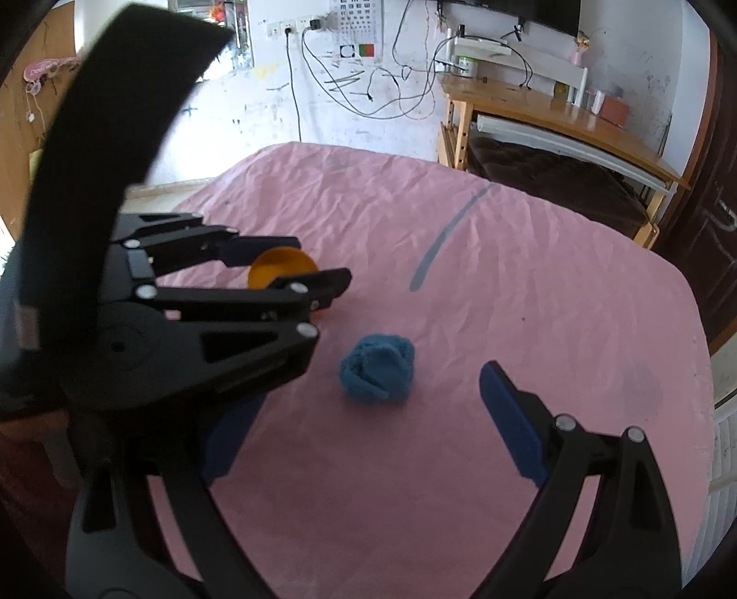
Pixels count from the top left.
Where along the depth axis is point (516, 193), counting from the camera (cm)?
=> 25cm
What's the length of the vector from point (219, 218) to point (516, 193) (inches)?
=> 11in
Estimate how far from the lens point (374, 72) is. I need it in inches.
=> 44in
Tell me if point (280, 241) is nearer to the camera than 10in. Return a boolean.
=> true
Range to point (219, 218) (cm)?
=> 22cm
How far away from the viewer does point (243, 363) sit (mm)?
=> 71mm
